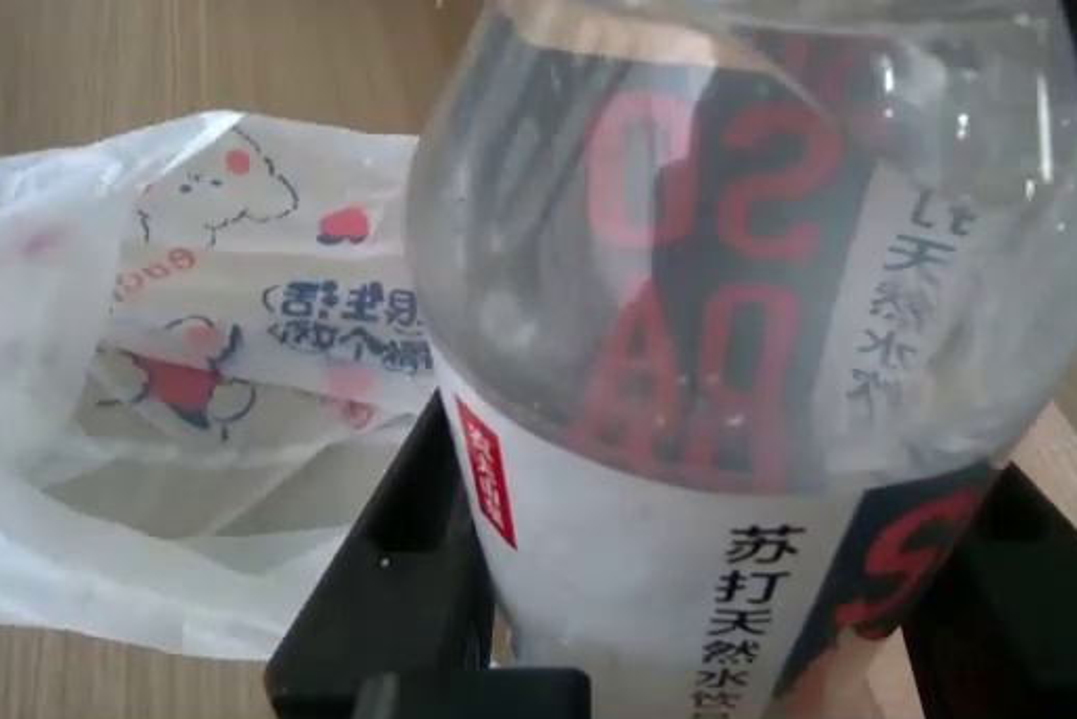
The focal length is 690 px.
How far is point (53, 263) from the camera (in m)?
0.273
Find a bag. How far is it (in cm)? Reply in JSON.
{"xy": [191, 355], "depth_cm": 34.6}
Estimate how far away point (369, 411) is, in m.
0.368
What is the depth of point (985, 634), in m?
0.074
